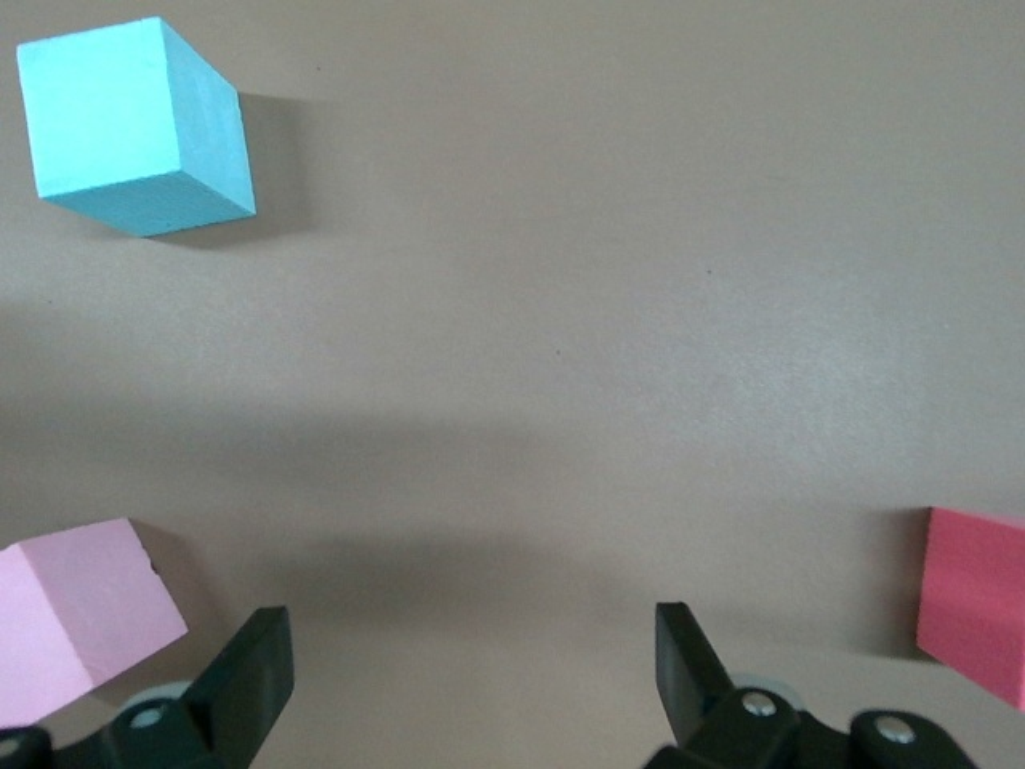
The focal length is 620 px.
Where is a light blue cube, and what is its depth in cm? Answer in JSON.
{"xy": [136, 136], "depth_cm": 23.4}
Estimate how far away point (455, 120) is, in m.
0.284
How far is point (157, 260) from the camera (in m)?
0.292
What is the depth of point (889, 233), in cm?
26.8
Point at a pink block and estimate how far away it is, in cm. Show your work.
Location: (87, 604)
Endpoints: (21, 544), (98, 684)
Apparent size = sqrt((98 - 21)**2 + (684 - 544)**2) = 160 px
Physical size ~ 6.0 cm
Depth = focal length * physical size / apparent size = 620 * 6.0 / 160 = 23.2 cm
